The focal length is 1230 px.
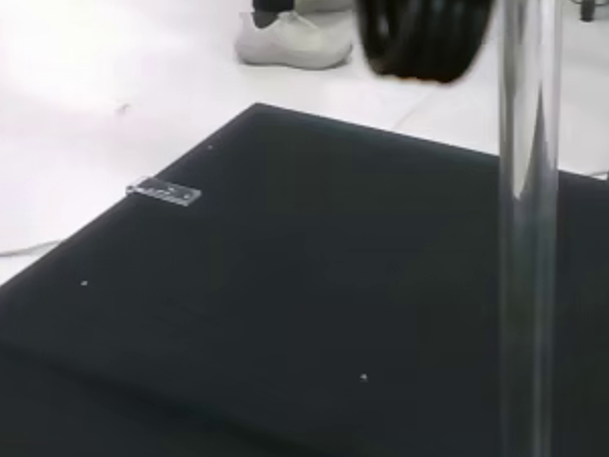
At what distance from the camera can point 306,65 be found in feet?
9.683

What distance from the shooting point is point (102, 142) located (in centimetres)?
262.0

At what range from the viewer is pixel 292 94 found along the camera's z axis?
281.8 centimetres

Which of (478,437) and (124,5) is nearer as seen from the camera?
(478,437)

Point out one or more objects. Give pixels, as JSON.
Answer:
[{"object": "rod", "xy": [527, 373]}]

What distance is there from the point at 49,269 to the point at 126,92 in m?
2.130

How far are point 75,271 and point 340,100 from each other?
2.107m

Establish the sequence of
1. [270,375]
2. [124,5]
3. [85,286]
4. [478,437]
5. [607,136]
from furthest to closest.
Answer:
1. [124,5]
2. [607,136]
3. [85,286]
4. [270,375]
5. [478,437]

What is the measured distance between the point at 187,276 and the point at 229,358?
3.46 inches

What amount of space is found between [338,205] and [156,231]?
0.390 ft

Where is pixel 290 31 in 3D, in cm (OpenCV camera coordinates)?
(-3.3, -46.5, 293.5)

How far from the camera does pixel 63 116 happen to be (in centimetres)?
273.0

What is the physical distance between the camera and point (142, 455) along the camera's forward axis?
59.5 cm

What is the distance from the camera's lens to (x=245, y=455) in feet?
1.947

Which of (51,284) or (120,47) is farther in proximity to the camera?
(120,47)

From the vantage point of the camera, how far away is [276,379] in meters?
0.644

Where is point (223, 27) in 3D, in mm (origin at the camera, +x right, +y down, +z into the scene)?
(-203, -508, 3150)

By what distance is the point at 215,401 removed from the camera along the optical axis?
630mm
